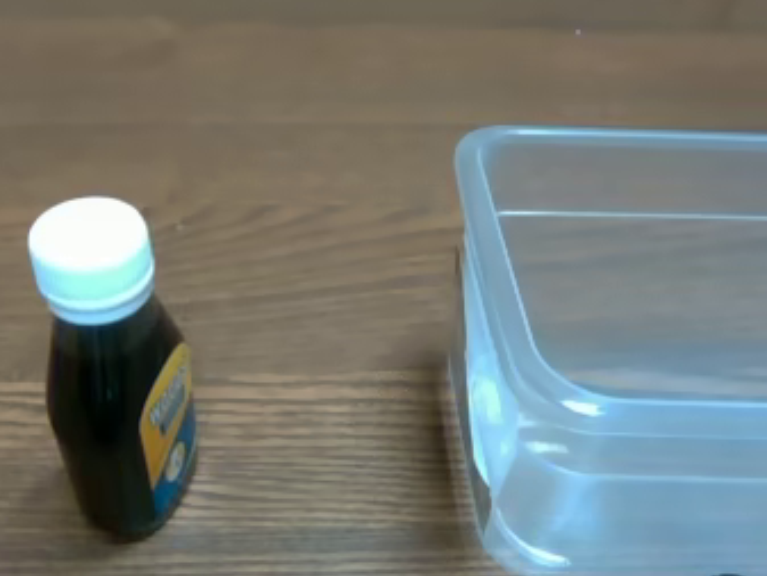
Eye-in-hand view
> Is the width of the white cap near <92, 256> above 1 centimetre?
Yes
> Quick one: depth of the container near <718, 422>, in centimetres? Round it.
17
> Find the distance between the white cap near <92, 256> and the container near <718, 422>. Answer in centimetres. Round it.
15
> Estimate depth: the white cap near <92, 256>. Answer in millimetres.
180
